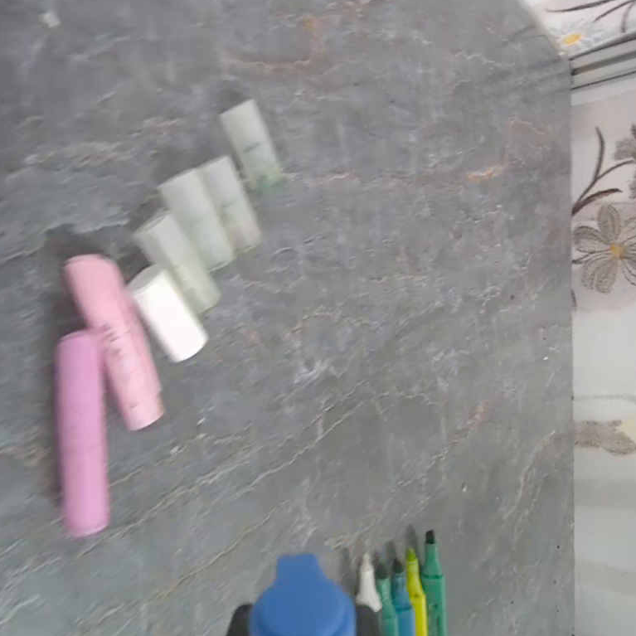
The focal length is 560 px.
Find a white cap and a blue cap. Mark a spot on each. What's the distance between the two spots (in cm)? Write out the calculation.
White cap: at (176, 328), depth ~ 20.1 cm
Blue cap: at (303, 615), depth ~ 6.2 cm
Gap in the image plane ~ 5.4 cm
Depth gap = 20.1 - 6.2 = 13.9 cm
Distance = sqrt(gap in the image plane**2 + depth gap**2) = sqrt(5.4**2 + 13.9**2) = 14.9 cm
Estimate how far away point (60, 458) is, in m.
0.181
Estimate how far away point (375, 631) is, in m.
0.085
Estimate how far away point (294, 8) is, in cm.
27.2
